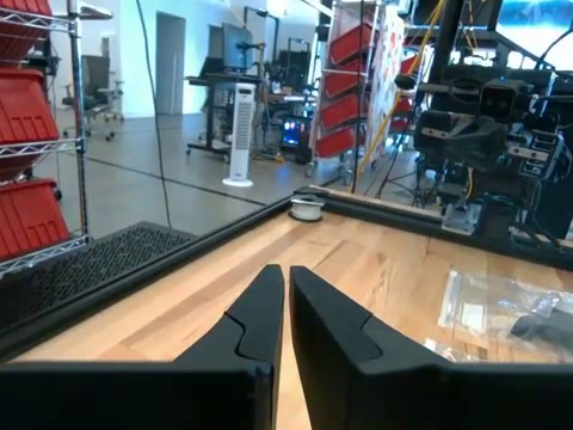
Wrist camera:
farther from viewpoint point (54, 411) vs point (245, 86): point (245, 86)
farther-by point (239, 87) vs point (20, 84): 2.22 m
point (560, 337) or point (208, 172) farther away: point (208, 172)
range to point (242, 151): 3.40 m
